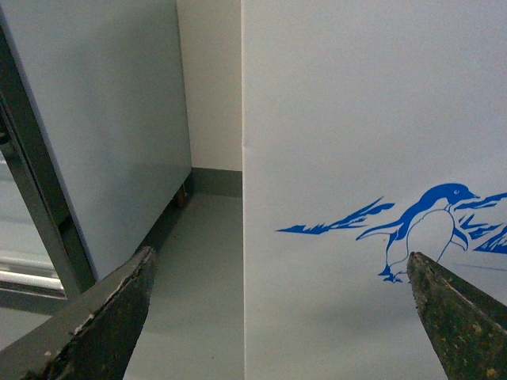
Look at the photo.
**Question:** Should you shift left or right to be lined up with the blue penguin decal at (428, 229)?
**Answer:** Right.

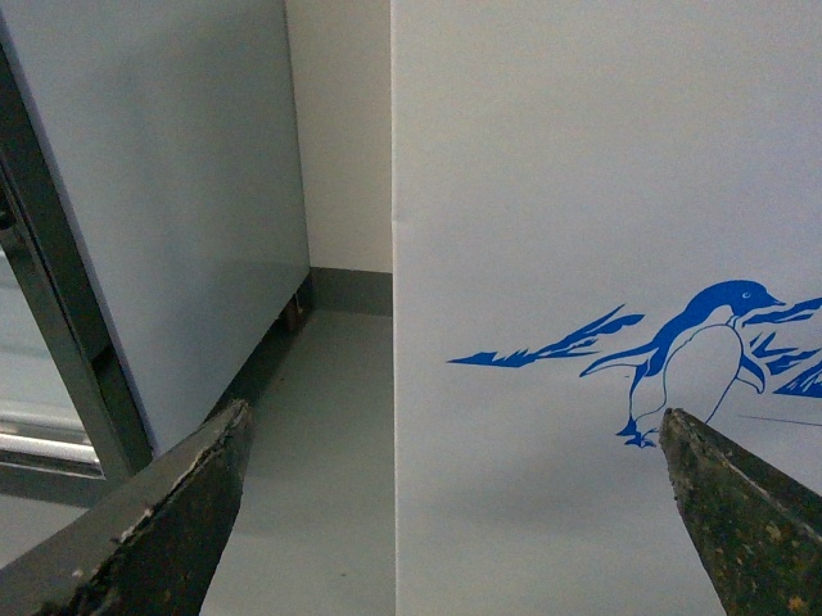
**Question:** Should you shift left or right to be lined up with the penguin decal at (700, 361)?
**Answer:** Right.

